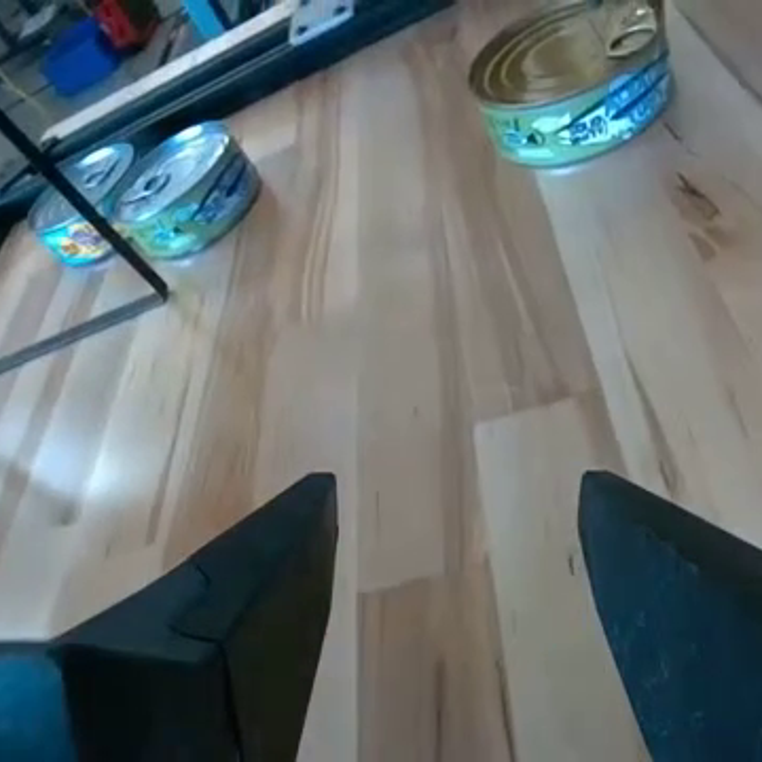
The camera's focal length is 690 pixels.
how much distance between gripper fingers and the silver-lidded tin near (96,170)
447 millimeters
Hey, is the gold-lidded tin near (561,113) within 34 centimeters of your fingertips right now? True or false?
True
